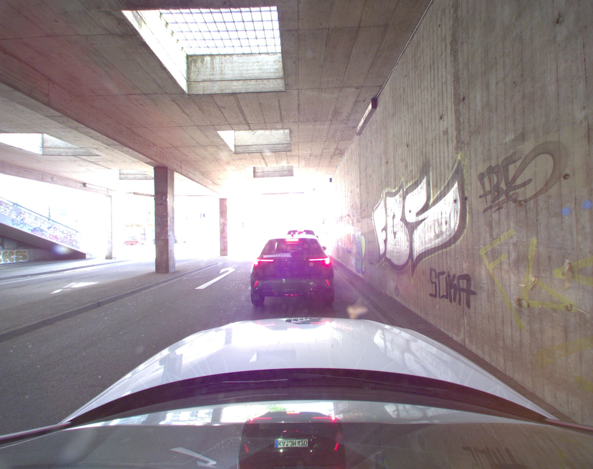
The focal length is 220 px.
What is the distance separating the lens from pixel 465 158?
271cm

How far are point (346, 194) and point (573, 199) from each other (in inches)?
313

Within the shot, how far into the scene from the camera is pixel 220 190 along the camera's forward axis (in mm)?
14392

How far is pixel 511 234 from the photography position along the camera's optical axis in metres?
2.16

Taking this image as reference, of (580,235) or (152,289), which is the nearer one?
(580,235)

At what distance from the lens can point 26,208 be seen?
12.3 m

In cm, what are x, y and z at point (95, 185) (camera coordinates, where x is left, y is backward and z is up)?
(1319, -1424, 300)

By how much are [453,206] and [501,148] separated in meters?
0.87

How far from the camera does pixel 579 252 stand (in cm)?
163

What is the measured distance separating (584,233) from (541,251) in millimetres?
324

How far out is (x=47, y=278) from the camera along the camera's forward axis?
8886 mm

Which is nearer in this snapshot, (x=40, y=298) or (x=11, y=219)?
(x=40, y=298)

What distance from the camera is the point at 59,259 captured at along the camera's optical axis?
15.5 metres

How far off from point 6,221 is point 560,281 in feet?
64.4

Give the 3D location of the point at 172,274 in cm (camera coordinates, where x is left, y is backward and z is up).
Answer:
(468, -810, -149)

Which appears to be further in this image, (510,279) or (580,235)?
(510,279)

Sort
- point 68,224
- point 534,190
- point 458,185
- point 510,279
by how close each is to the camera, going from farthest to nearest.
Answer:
point 68,224 > point 458,185 > point 510,279 > point 534,190

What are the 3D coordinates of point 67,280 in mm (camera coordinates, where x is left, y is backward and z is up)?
(8610, -8209, -1722)

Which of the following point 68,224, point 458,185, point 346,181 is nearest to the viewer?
point 458,185

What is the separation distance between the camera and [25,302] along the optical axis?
17.4 ft

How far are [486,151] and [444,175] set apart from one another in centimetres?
73

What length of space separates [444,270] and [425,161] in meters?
1.72

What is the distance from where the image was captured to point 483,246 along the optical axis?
8.13 feet
